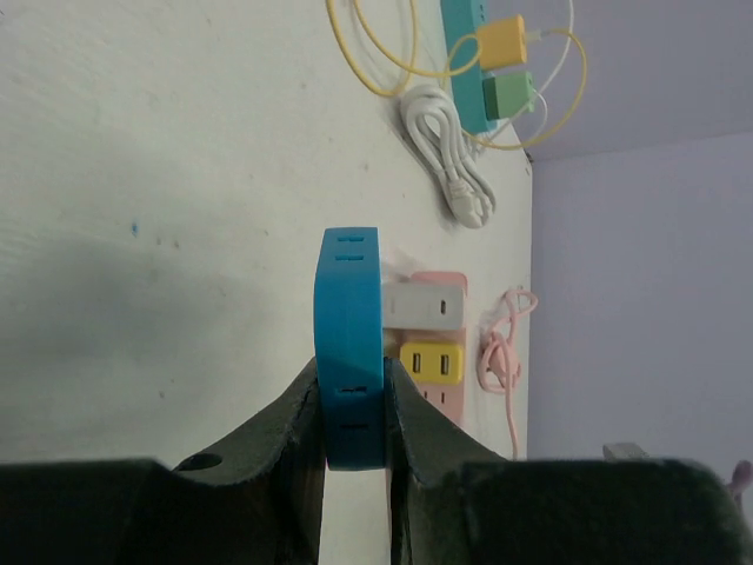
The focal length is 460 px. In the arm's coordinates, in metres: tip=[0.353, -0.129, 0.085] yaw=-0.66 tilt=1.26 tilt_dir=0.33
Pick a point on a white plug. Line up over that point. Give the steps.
White plug: pixel (412, 305)
Where the gripper would land: (193, 352)
Gap right in the picture ≈ 0.129 m
Gap up in the picture ≈ 0.023 m
Picture right, in the arm's axes = (cos(yaw), sin(yaw)) = (cos(-0.66), sin(-0.66)) = (0.790, -0.613)
Picture up, in the arm's axes = (-sin(yaw), cos(yaw)) = (0.613, 0.790)
Move = gap right × picture right + gap up × picture up = 0.129 × (0.790, -0.613) + 0.023 × (0.613, 0.790) = (0.116, -0.061) m
New position = tip + move = (0.353, -0.129) + (0.116, -0.061) = (0.469, -0.190) m
Distance to move = √(0.116² + (-0.061)²) = 0.131 m
Lined up already (within 0.02 m)? 0.131 ≥ 0.02, so no
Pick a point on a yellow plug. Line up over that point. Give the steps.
Yellow plug: pixel (430, 361)
Where the gripper would land: (193, 352)
Gap right in the picture ≈ 0.142 m
Gap up in the picture ≈ -0.012 m
Picture right, in the arm's axes = (cos(yaw), sin(yaw)) = (cos(-0.66), sin(-0.66)) = (0.790, -0.613)
Picture up, in the arm's axes = (-sin(yaw), cos(yaw)) = (0.613, 0.790)
Move = gap right × picture right + gap up × picture up = 0.142 × (0.790, -0.613) + (-0.012) × (0.613, 0.790) = (0.105, -0.097) m
New position = tip + move = (0.353, -0.129) + (0.105, -0.097) = (0.458, -0.226) m
Distance to move = √(0.105² + (-0.097)²) = 0.143 m
Lined up already (within 0.02 m)? 0.143 ≥ 0.02, so no
